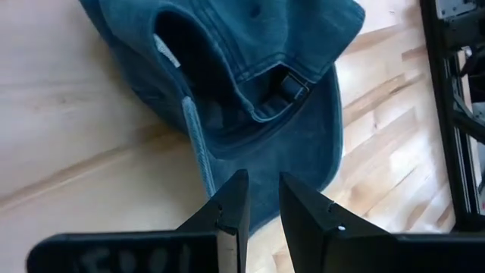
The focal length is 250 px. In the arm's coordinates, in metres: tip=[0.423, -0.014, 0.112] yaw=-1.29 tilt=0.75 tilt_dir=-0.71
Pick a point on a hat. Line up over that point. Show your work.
Hat: pixel (260, 71)
Going straight down, the gripper lands at: (178, 167)
Offset right in the image: about 0.032 m
Offset up in the image: about 0.066 m
Image right, in the arm's axes = (cos(yaw), sin(yaw)) = (cos(-1.29), sin(-1.29)) = (0.277, -0.961)
Image up, in the arm's axes = (-sin(yaw), cos(yaw)) = (0.961, 0.277)
Move = offset right * image right + offset up * image up = 0.032 * (0.277, -0.961) + 0.066 * (0.961, 0.277) = (0.072, -0.012) m
Goal = tip + move = (0.423, -0.014) + (0.072, -0.012) = (0.495, -0.026) m
Length of the move = sqrt(0.072^2 + (-0.012)^2) = 0.073 m
Lined up before moving (within 0.02 m)? 0.073 >= 0.02, so no
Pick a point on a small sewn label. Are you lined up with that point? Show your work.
Small sewn label: pixel (162, 48)
Going straight down, the gripper lands at: (178, 167)
Offset right in the image: about -0.040 m
Offset up in the image: about 0.056 m
Image right, in the arm's axes = (cos(yaw), sin(yaw)) = (cos(-1.29), sin(-1.29)) = (0.277, -0.961)
Image up, in the arm's axes = (-sin(yaw), cos(yaw)) = (0.961, 0.277)
Move = offset right * image right + offset up * image up = -0.040 * (0.277, -0.961) + 0.056 * (0.961, 0.277) = (0.043, 0.054) m
Goal = tip + move = (0.423, -0.014) + (0.043, 0.054) = (0.466, 0.040) m
Length of the move = sqrt(0.043^2 + 0.054^2) = 0.069 m
Lined up (within 0.02 m)? 0.069 >= 0.02, so no
